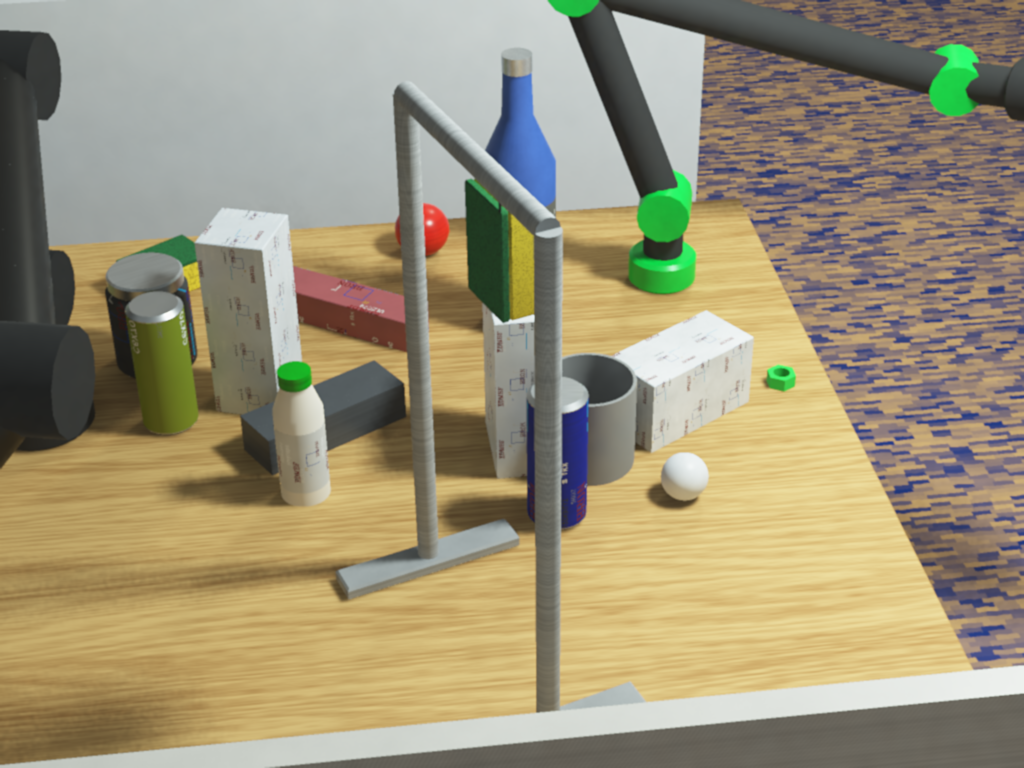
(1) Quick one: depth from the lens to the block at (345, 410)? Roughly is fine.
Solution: 160 centimetres
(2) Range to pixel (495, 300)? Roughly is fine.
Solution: 117 centimetres
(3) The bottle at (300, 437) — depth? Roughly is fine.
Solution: 150 centimetres
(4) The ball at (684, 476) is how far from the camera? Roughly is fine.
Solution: 152 centimetres
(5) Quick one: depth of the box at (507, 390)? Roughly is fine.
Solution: 152 centimetres
